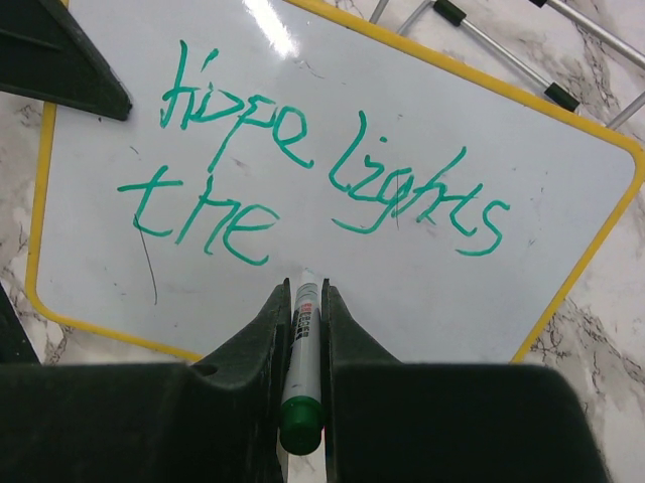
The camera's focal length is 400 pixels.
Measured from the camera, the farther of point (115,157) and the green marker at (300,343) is point (115,157).
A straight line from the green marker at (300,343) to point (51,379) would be 0.08 m long.
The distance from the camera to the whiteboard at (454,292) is 0.23 m.
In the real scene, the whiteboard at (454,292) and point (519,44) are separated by 0.23 m, point to point.
